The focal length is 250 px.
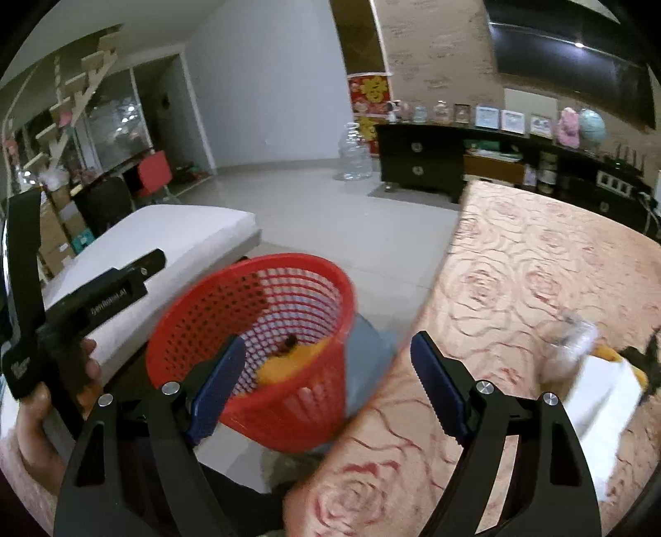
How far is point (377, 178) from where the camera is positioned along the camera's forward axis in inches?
68.34

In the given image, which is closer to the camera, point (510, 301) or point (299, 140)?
point (510, 301)

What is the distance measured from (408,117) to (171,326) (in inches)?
59.71

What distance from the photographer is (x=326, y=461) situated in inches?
6.41

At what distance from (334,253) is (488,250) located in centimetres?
80.8

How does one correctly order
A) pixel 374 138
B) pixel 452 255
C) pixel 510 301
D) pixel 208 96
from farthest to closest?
1. pixel 208 96
2. pixel 374 138
3. pixel 452 255
4. pixel 510 301

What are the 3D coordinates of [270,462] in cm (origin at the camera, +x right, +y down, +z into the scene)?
(-12.7, 41.7, 43.7)

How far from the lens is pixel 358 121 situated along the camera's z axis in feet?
5.593

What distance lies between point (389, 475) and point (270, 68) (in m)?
2.683

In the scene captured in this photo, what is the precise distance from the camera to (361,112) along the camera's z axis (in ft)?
5.392

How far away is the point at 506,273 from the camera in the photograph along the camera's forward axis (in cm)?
28.1

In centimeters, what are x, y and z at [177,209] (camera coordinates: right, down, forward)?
(-44.9, -18.7, 64.7)

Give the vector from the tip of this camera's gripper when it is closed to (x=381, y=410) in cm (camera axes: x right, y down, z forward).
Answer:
(4.3, 8.0, 6.0)

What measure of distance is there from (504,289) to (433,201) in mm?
1207

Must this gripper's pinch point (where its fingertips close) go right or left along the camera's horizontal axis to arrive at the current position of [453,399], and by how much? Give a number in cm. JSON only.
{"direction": "right", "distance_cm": 4.0}

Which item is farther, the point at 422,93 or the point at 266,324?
the point at 422,93

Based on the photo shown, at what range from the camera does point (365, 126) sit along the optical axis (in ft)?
5.592

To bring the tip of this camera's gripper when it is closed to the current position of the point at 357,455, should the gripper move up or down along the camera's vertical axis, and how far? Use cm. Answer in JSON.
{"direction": "down", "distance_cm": 10.7}

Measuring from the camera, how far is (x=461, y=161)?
111.6 cm

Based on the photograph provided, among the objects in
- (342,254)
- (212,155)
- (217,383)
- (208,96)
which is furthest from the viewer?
(212,155)

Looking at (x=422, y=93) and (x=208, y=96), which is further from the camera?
(x=208, y=96)

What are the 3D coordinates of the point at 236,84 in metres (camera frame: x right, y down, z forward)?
(-0.986, -2.031, 2.072)

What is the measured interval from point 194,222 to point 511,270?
2.037 feet

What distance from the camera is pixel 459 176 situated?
46.18 inches

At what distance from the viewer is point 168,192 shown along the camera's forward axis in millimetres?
2300

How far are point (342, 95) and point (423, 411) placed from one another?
209.9 centimetres

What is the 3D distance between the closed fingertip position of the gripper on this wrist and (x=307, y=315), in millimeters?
194
